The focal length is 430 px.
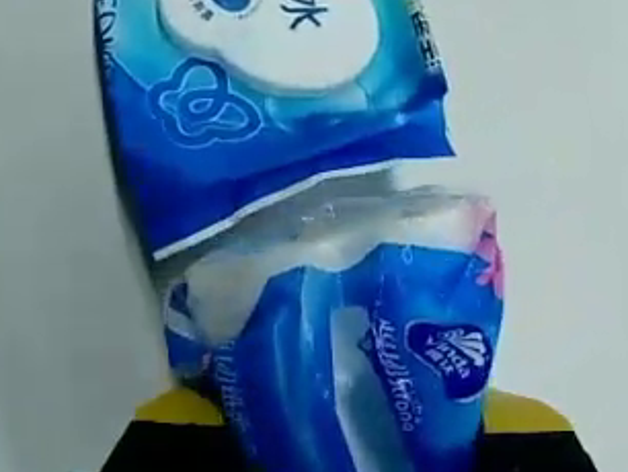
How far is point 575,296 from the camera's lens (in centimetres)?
17.1

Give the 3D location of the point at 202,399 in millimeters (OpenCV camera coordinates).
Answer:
(-27, 39, 97)

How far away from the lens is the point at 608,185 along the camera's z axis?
179 mm

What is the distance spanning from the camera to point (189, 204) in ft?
0.387

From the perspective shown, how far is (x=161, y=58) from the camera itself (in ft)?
0.395

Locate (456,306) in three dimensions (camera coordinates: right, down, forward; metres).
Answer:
(0.031, 0.016, 0.090)

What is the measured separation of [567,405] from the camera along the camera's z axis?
16.6cm

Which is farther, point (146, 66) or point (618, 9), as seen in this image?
point (618, 9)

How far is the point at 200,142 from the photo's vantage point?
0.120 metres

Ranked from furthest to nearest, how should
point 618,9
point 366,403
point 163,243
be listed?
point 618,9
point 163,243
point 366,403

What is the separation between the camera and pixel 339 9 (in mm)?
129

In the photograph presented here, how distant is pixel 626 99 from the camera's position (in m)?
0.188

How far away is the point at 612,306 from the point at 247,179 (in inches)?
7.06

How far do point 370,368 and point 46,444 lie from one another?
0.466 ft

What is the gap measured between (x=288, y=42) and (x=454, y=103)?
0.269 ft

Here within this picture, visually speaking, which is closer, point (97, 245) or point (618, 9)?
point (97, 245)

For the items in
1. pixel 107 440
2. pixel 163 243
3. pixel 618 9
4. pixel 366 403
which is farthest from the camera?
pixel 618 9

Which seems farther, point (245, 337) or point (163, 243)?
point (163, 243)

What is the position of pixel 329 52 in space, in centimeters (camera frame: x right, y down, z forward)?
(0.4, -5.7, 12.7)

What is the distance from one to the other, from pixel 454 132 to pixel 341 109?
2.53 inches

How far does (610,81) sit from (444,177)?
0.416 feet

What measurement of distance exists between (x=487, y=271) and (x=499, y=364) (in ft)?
0.290

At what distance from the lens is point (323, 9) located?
12.8 centimetres
